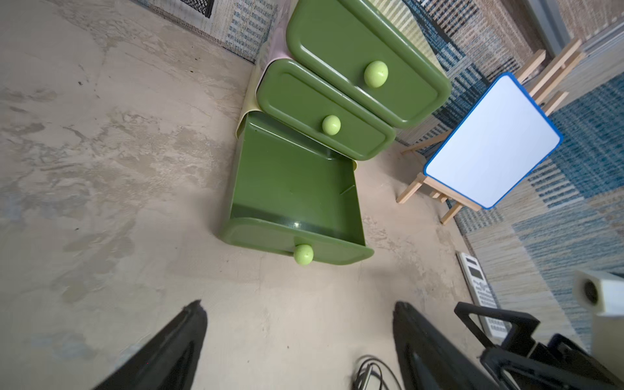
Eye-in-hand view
In camera-relative terms, what left/right, up/down and forward/back movement carries the round light-green knob located at (x=375, y=73) to the position of the calculator located at (x=477, y=277)?
(A) 35.5 cm to the left, 30.6 cm up and 31.2 cm forward
(B) 35.5 cm to the left, 30.6 cm down and 31.2 cm forward
(C) 35.5 cm to the right, 30.6 cm up and 31.2 cm forward
(D) 35.5 cm to the right, 30.6 cm down and 31.2 cm forward
Answer: D
Based on the image, is the round light-green knob more than 1 cm across?
(A) No
(B) Yes
Answer: B
